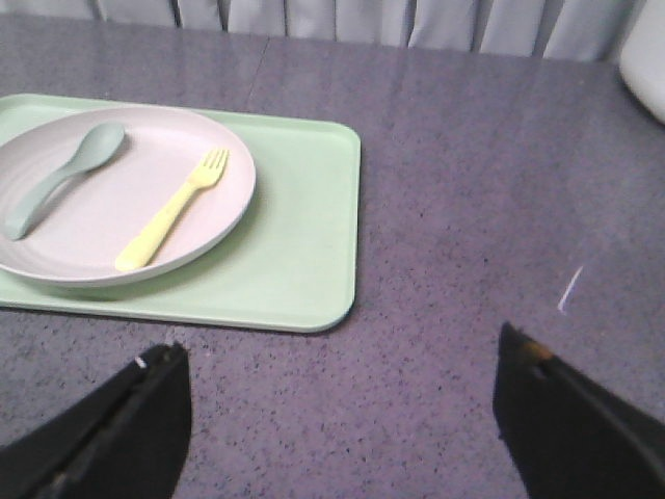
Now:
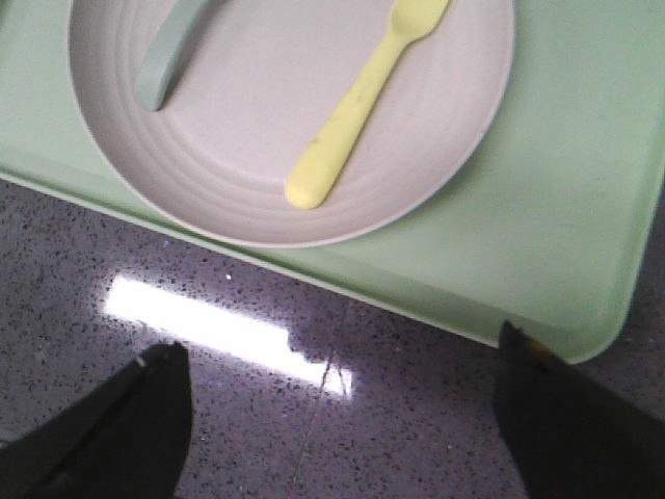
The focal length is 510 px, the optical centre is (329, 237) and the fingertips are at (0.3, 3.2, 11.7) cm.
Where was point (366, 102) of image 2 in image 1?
[172, 213]
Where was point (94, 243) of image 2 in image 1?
out of view
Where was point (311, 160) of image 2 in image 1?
[134, 245]
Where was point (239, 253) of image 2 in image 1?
[81, 311]
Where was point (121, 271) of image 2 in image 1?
out of view
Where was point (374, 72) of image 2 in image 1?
[177, 200]
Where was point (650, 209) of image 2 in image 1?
[354, 249]
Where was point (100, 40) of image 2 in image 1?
out of view
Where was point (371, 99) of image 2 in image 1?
[176, 212]
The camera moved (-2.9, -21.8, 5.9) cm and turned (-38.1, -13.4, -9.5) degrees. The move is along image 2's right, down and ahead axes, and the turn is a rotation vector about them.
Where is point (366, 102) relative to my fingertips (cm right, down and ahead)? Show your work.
Same point in image 1: (172, 213)
Lens distortion: small
Without the rotation = (172, 213) rotated by (38.1, 13.4, 9.5) degrees = (312, -217)
Shift in y = -217 − 102 = -319 px
Pixels from centre = -217 − 237 = -454 px
Depth = (focal length × move down − pixels from centre × move ahead) / shift = (510 × (-21.8) − (-454) × 5.9) / (-319) = (-11118 − (-2678.6)) / (-319) = -8439.4 / (-319) = 26.5 cm
Right of the camera = (x − centre x) × depth / focal length = (366 − 329) × 26.5 / 510 = 1.9 cm
Down from the camera = (y − centre y) × depth / focal length = (102 − 237) × 26.5 / 510 = -7.0 cm
Offset = (right, down, depth) − fingertips = (1.9, -7.0, 26.5) − (0.3, 3.2, 11.7) = (1.6, -10.2, 14.8) cm
Would the fingertips close on that exact spot? no
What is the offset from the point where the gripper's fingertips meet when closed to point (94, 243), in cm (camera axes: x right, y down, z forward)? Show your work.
Same point in image 1: out of view, so can't triangulate
Estimated depth ≈ 28.5 cm
Right of the camera = (x − centre x) × depth / focal length = (94 − 329) × 28.5 / 510 = -13.1 cm
Down from the camera = (y − centre y) × depth / focal length = (243 − 237) × 28.5 / 510 = 0.3 cm
Offset = (right, down, depth) − fingertips = (-13.1, 0.3, 28.5) − (0.3, 3.2, 11.7) = (-13.4, -2.9, 16.8) cm
Would the fingertips close on that exact spot? no
